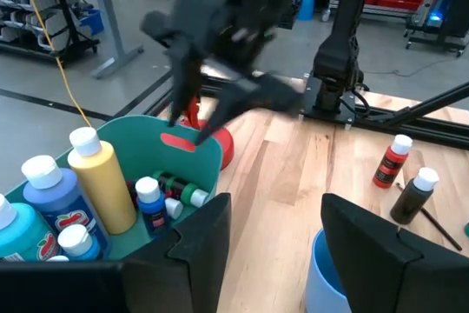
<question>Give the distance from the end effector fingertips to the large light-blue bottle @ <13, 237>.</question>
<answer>27.1 cm</answer>
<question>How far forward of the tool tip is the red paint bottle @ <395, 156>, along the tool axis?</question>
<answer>33.7 cm</answer>
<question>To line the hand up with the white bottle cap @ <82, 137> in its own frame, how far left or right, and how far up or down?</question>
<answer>20.1 cm left; 2.9 cm down</answer>
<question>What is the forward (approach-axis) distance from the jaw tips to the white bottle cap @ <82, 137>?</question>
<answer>20.6 cm</answer>
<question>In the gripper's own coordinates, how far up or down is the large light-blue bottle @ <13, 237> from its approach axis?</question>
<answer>9.7 cm down</answer>
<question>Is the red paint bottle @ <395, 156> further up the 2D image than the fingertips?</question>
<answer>yes</answer>
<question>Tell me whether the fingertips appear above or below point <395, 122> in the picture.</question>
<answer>below</answer>
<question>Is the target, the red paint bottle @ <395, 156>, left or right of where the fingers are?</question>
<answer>right</answer>
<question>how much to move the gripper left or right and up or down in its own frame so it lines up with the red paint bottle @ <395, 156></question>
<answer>22.3 cm right; 9.6 cm down</answer>
